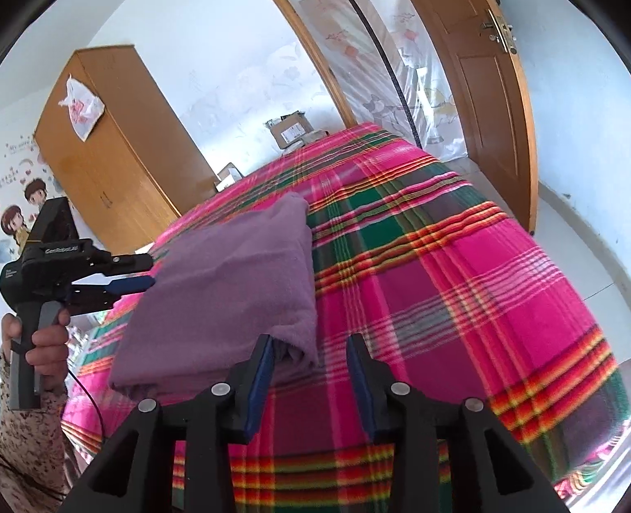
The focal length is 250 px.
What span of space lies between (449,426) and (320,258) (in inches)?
6.79

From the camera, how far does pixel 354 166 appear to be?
35.4cm

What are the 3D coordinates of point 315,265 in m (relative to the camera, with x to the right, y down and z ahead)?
(0.000, 0.008, 0.213)

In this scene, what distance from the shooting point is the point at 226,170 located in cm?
157.6

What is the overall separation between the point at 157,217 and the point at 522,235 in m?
1.508

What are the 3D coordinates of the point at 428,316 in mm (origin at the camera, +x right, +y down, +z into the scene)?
(64, 33, 130)

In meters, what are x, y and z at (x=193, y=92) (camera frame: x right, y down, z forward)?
(-0.793, -1.107, 1.270)

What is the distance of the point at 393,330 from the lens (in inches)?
5.28

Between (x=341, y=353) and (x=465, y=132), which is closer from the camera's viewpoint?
(x=341, y=353)

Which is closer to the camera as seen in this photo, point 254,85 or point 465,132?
point 254,85

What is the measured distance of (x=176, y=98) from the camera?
1279 mm

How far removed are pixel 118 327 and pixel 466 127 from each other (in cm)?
208.3

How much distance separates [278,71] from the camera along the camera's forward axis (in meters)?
1.208

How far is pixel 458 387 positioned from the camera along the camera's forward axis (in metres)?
0.092

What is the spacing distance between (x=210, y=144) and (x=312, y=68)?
0.847m

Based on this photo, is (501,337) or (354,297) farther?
(354,297)

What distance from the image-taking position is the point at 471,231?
6.31 inches

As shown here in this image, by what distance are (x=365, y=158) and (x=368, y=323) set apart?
0.962 feet

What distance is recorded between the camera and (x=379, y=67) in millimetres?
1364

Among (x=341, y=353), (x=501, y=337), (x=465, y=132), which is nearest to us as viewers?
(x=501, y=337)

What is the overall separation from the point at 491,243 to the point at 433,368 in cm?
9.8

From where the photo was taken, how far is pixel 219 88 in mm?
1263

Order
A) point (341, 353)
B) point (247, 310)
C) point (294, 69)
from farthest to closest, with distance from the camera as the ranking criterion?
point (294, 69) > point (247, 310) > point (341, 353)
